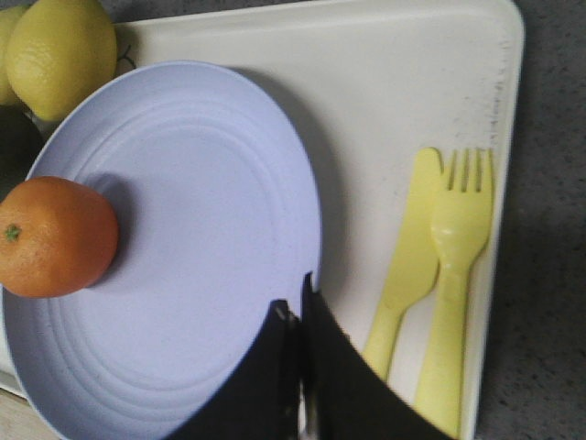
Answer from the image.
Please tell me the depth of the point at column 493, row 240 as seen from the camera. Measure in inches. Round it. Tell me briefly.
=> That's 8 inches.
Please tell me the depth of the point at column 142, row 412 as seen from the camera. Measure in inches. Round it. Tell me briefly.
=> That's 10 inches.
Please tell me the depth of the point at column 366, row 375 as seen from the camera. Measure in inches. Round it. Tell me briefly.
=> That's 3 inches.
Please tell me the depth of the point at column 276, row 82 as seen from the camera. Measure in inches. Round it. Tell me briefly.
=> That's 11 inches.
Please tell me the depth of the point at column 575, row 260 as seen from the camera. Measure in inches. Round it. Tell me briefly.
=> That's 8 inches.
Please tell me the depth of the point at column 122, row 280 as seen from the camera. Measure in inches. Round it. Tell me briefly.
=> That's 11 inches.
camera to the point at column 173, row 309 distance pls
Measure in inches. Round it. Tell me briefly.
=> 11 inches or so.
